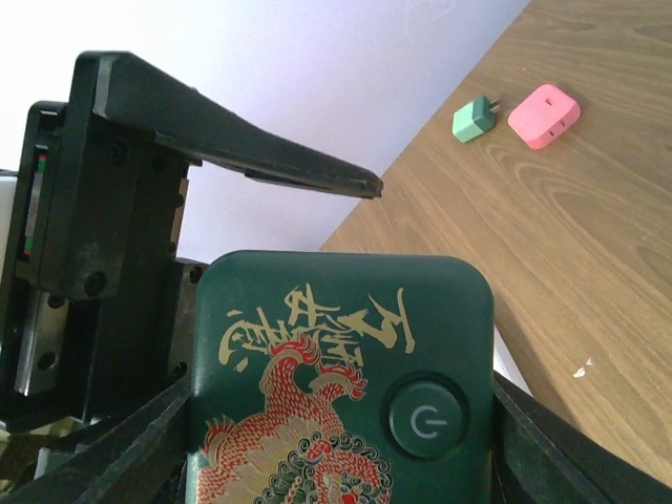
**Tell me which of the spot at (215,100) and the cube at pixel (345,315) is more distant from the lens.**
The spot at (215,100), by depth.

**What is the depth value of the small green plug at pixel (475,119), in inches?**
Depth: 19.1 in.

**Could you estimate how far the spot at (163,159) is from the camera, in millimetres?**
Looks like 150 mm.

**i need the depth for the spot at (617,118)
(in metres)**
The spot at (617,118) sits about 0.363 m away.

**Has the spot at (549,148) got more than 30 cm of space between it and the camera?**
yes

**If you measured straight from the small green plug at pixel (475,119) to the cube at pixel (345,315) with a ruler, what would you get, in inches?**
18.7 in or so.

